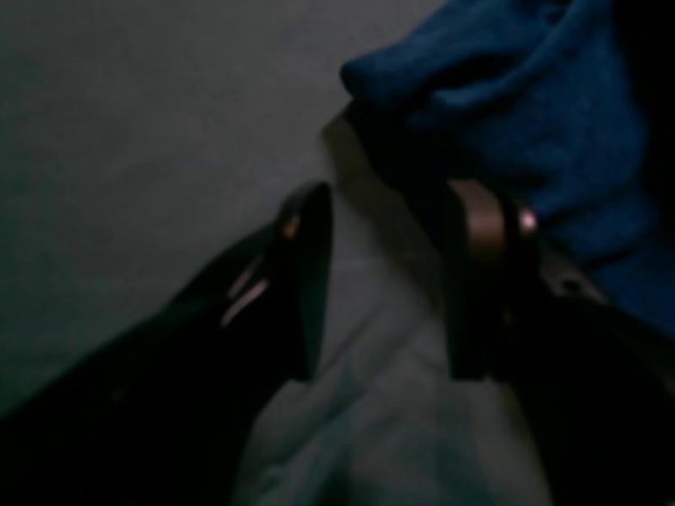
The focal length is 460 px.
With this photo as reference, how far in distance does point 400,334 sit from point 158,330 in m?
0.101

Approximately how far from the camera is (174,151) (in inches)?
6.63

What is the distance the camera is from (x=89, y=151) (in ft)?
0.547

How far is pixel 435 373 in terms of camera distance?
0.518ft

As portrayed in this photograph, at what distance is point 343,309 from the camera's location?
16.0 centimetres

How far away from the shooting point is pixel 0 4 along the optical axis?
0.574 ft

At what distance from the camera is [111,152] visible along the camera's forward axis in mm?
167

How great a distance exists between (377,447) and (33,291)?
119 mm

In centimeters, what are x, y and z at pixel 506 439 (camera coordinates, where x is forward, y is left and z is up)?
(15.4, -5.9, -6.5)

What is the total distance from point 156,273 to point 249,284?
0.288 feet

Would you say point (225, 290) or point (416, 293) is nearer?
point (225, 290)

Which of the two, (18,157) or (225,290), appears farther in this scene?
(18,157)

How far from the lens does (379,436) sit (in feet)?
0.503

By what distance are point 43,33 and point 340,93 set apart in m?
0.103

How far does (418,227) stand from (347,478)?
88mm

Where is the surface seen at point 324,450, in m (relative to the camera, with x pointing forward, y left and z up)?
(0.152, 0.004, -0.064)

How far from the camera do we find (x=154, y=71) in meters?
0.173

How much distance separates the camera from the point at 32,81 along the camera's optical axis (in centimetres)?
17.0

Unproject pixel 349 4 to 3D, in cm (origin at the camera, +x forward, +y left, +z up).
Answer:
(18.4, -0.6, 9.8)

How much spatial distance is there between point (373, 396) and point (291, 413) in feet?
0.089
